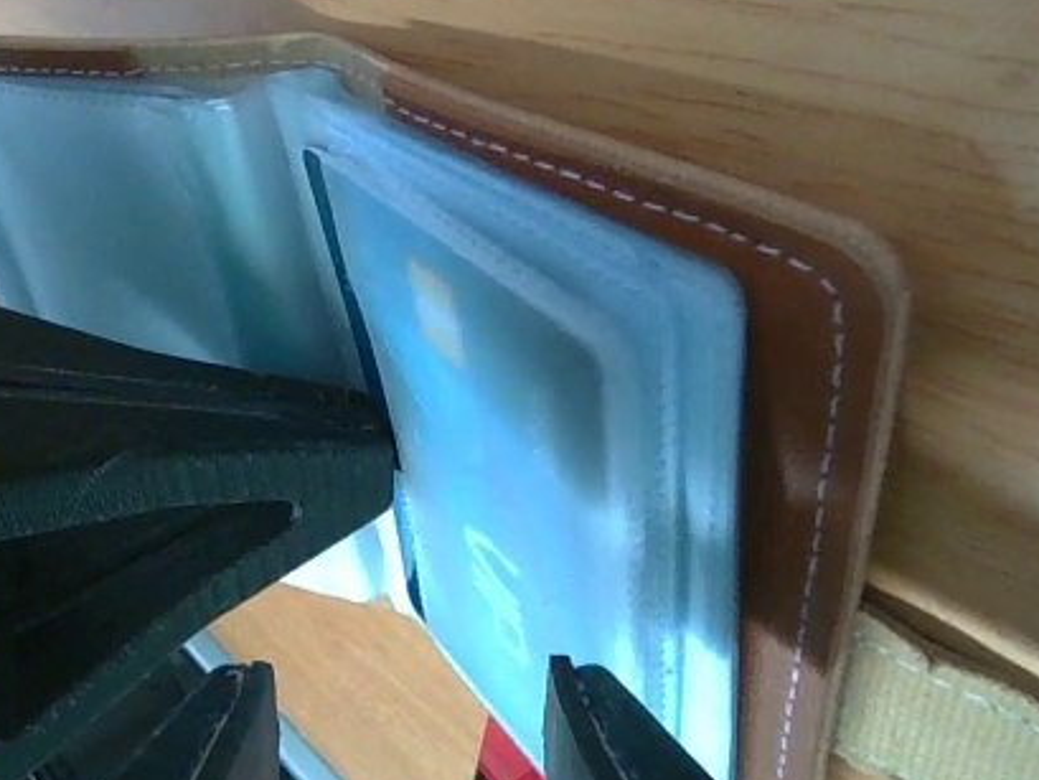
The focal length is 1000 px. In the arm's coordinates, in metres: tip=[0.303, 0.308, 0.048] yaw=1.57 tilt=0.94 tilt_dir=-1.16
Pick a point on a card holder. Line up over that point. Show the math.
Card holder: pixel (826, 303)
Where the gripper would land: (587, 581)
Offset right in the image ≈ 0.010 m
Offset up in the image ≈ 0.042 m
Image right, in the arm's axes = (cos(yaw), sin(yaw)) = (cos(1.57), sin(1.57)) = (0.001, 1.000)
Image up, in the arm's axes = (-sin(yaw), cos(yaw)) = (-1.000, 0.001)
Move = offset right × image right + offset up × image up = 0.010 × (0.001, 1.000) + 0.042 × (-1.000, 0.001) = (-0.042, 0.010) m
New position = tip + move = (0.303, 0.308) + (-0.042, 0.010) = (0.261, 0.318) m
Distance to move = √((-0.042)² + 0.010²) = 0.043 m
Already lined up (within 0.02 m)? 0.043 ≥ 0.02, so no
